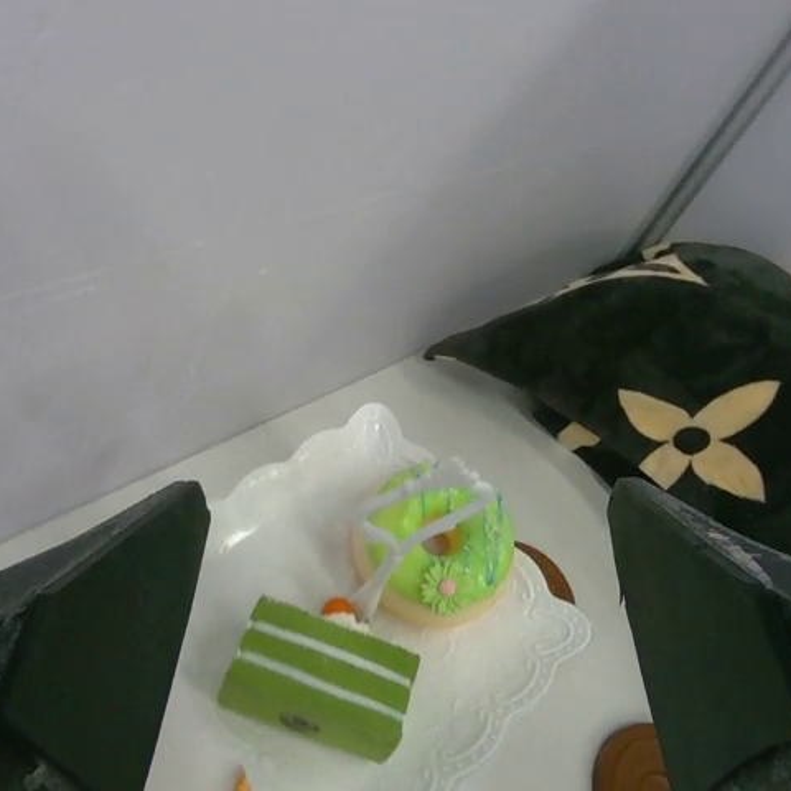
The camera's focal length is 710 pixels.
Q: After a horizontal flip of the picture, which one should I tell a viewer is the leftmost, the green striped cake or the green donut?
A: the green donut
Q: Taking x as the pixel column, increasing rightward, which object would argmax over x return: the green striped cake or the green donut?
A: the green donut
